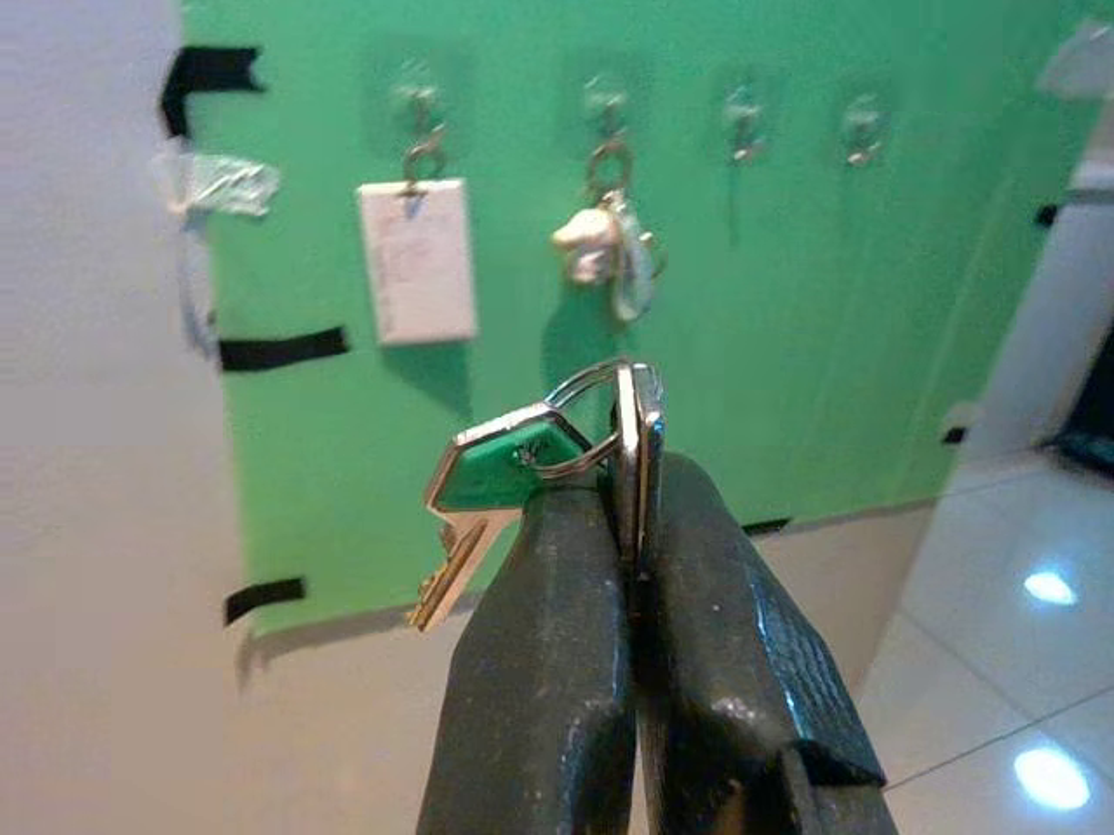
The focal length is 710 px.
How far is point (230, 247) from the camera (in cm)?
28.3
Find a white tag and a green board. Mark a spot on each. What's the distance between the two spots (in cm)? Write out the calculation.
White tag: pixel (415, 235), depth ≈ 30.3 cm
Green board: pixel (838, 300), depth ≈ 43.3 cm
Difference in the image plane ≈ 23.1 cm
Depth difference = 43.3 − 30.3 = 13.0 cm
Total distance = √(difference in the image plane² + depth difference²) = √(23.1² + 13.0²) = 26.5 cm
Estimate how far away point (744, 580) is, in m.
0.069
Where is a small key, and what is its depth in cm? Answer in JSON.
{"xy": [481, 486], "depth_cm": 9.5}
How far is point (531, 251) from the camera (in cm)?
33.2
